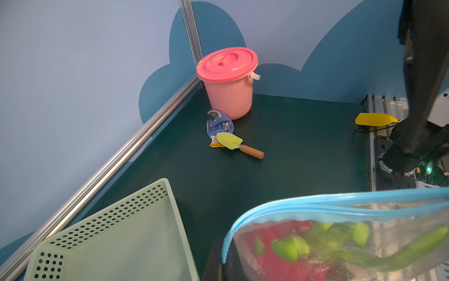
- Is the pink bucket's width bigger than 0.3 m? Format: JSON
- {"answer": false}
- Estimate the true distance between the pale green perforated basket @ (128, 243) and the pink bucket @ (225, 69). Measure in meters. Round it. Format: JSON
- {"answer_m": 0.53}
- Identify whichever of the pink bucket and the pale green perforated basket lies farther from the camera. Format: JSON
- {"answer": "pink bucket"}
